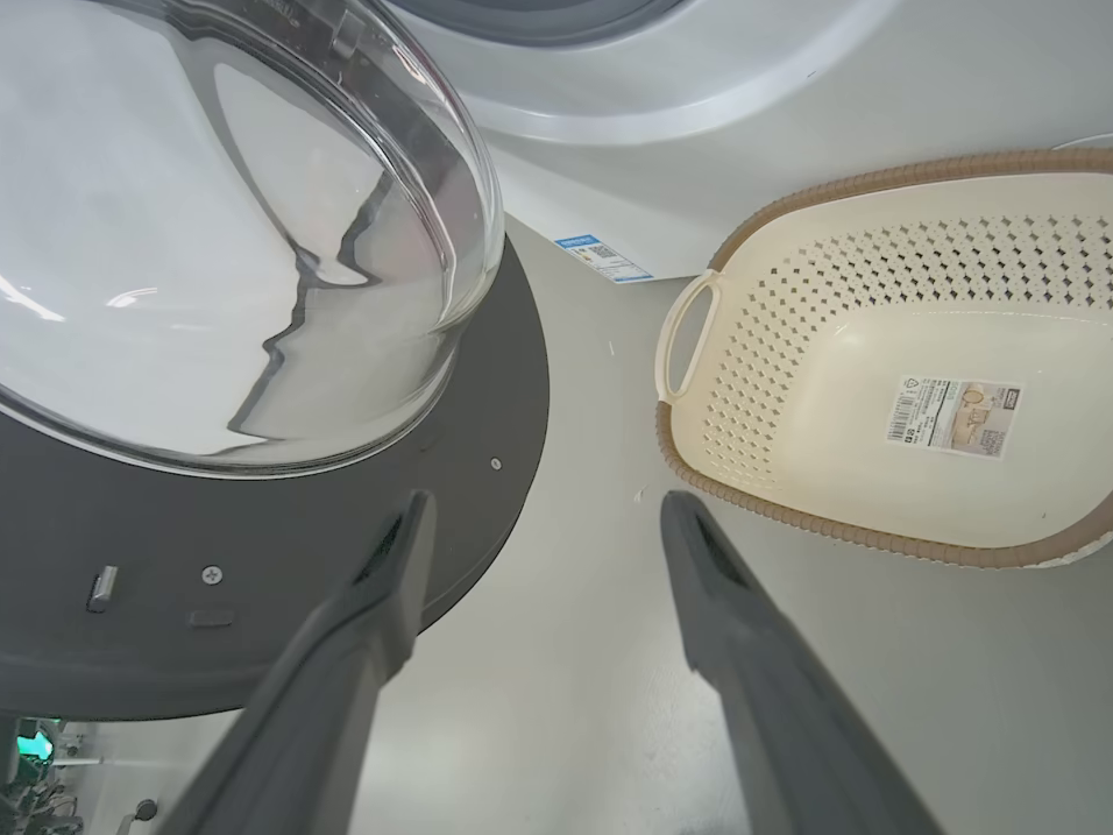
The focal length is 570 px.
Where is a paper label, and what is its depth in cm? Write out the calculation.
Position in the image: (951, 414)
Endpoints: (948, 450), (959, 380)
Apparent span = sqrt((959 - 948)^2 + (450 - 380)^2) = 71 px
Actual span: about 5.6 cm
Distance from the camera = focal length * actual span / apparent span = 570 * 5.6 / 71 = 45.0 cm
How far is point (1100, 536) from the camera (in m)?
0.243
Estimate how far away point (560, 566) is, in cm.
72.3
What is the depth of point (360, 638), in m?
0.077
